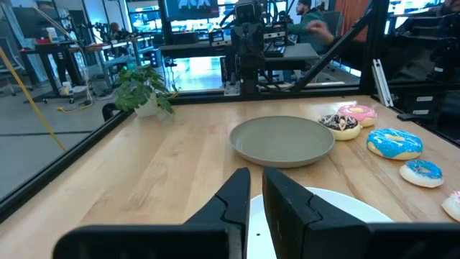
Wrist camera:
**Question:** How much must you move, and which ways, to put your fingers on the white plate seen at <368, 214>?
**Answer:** Right 15.1 cm; down 13.0 cm; forward 12.7 cm.

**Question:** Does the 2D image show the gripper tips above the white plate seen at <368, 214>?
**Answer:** Yes.

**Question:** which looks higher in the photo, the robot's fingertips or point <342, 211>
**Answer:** The robot's fingertips.

